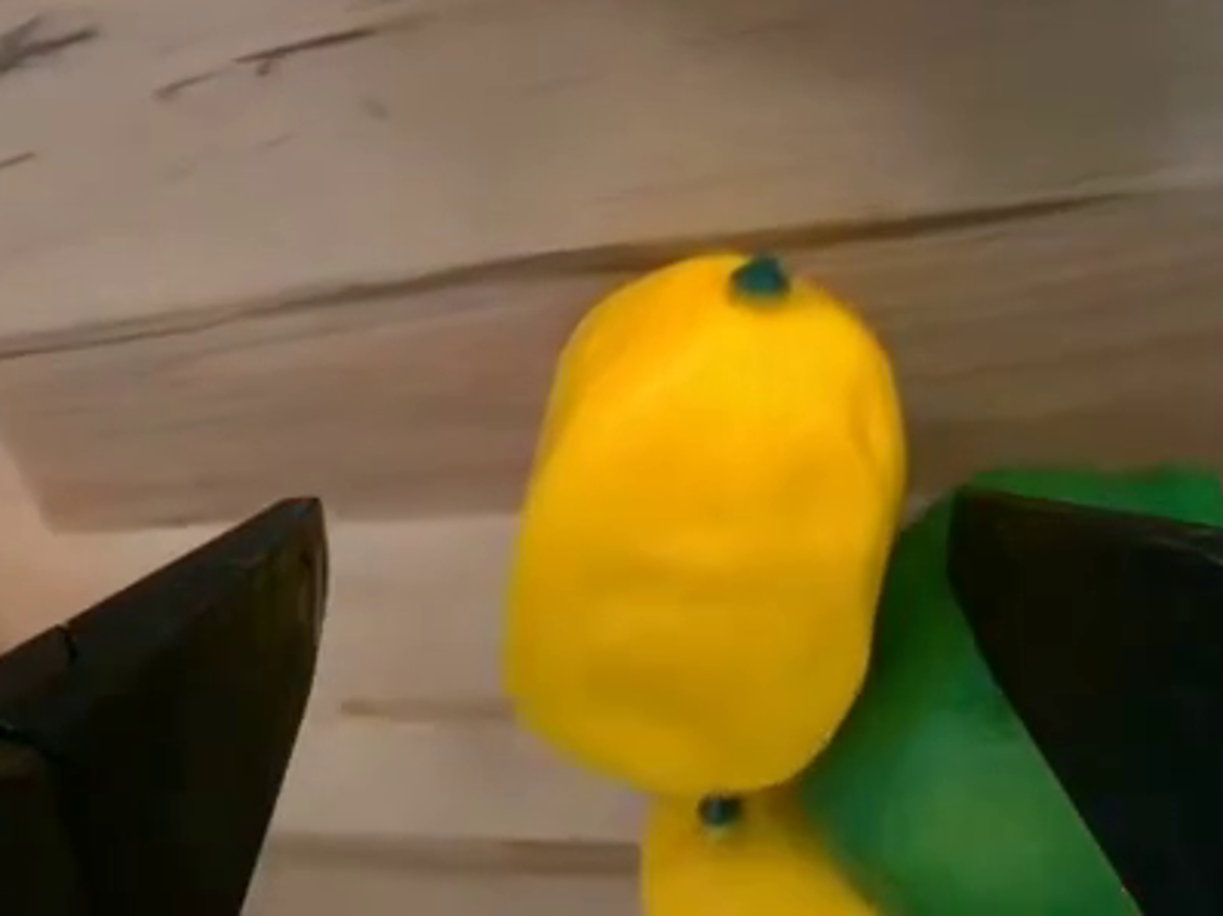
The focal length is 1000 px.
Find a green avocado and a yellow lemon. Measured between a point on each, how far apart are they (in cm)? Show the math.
Green avocado: at (938, 806), depth ≈ 11.1 cm
Yellow lemon: at (720, 474), depth ≈ 9.9 cm
Offset in the image plane ≈ 4.7 cm
Depth offset = 11.1 − 9.9 = 1.2 cm
Total distance = √(offset in the image plane² + depth offset²) = √(4.7² + 1.2²) = 4.9 cm
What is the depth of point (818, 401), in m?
0.10
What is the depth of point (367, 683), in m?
0.18
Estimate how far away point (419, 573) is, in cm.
16.6
